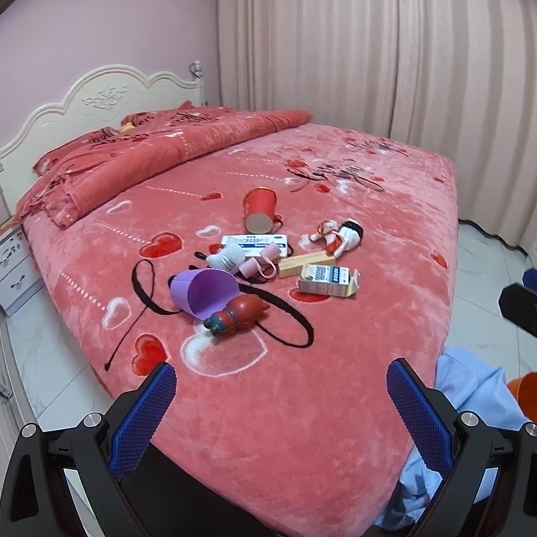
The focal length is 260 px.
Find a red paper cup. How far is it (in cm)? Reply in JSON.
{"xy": [259, 209], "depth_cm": 46.5}
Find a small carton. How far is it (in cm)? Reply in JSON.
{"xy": [327, 281], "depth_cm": 35.7}
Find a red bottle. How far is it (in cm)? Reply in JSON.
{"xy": [237, 319], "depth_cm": 31.5}
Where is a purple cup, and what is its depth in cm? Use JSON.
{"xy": [203, 293], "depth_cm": 33.5}
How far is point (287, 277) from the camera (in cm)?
40.6
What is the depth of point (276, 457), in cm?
21.7
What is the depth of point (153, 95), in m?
1.51
